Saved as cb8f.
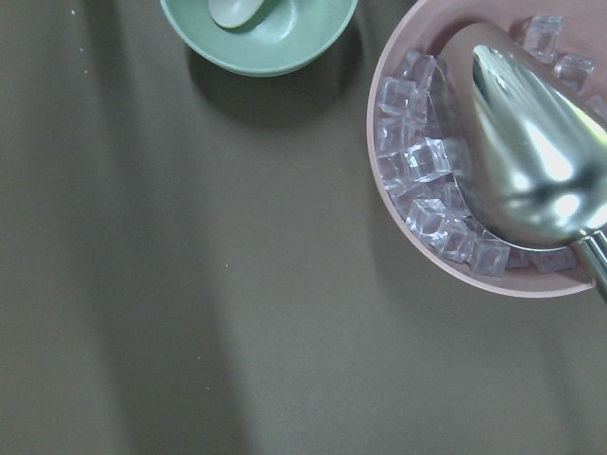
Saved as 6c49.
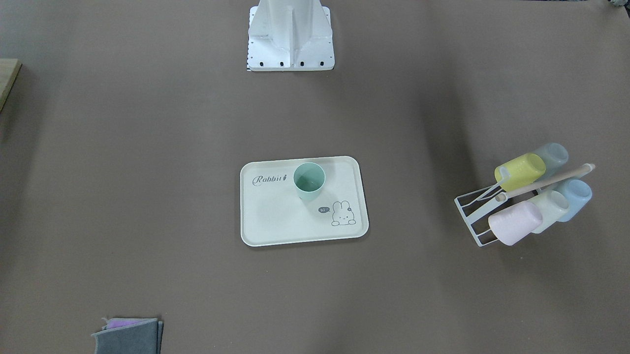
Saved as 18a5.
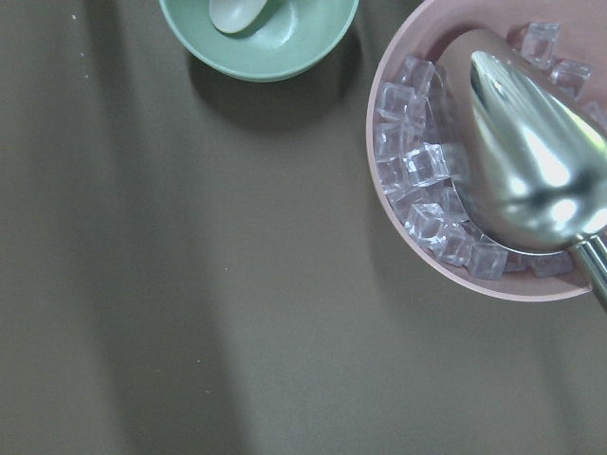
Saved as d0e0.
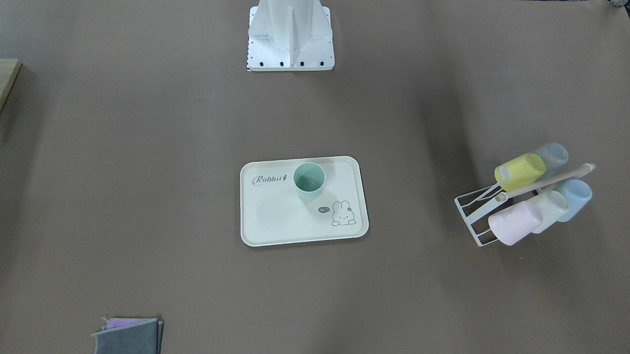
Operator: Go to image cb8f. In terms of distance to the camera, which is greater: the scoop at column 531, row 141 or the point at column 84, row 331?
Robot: the point at column 84, row 331
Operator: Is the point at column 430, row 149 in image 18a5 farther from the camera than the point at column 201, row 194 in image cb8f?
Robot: no
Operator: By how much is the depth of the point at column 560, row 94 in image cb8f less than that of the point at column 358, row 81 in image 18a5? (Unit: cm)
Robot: 8.8 centimetres
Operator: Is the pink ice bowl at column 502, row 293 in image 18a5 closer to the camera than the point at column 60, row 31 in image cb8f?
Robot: yes
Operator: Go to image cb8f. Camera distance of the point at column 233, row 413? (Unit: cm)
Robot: about 34.3 centimetres
